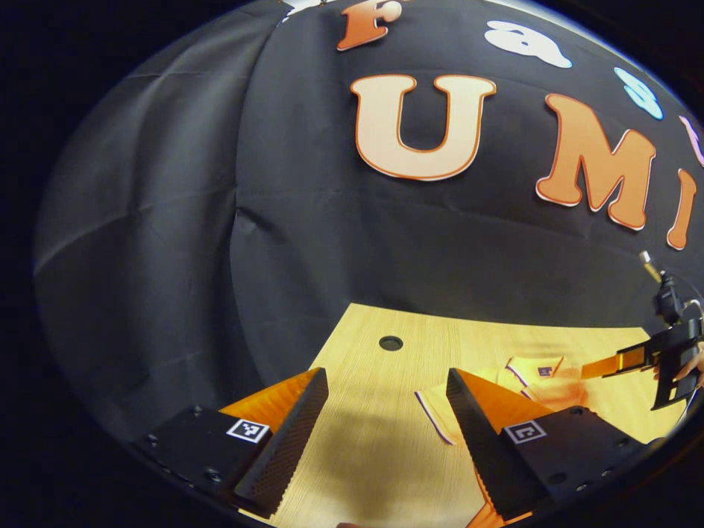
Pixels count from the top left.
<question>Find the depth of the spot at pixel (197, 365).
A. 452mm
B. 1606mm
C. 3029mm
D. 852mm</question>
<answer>A</answer>
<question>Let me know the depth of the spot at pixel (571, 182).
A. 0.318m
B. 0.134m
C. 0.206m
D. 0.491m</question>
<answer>A</answer>
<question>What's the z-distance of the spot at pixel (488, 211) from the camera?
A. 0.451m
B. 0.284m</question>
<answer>A</answer>
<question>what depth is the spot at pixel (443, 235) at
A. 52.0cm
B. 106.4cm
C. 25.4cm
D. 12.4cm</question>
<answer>A</answer>
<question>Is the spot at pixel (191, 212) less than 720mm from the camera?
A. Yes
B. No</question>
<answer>A</answer>
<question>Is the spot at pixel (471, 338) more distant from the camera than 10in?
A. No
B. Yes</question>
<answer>B</answer>
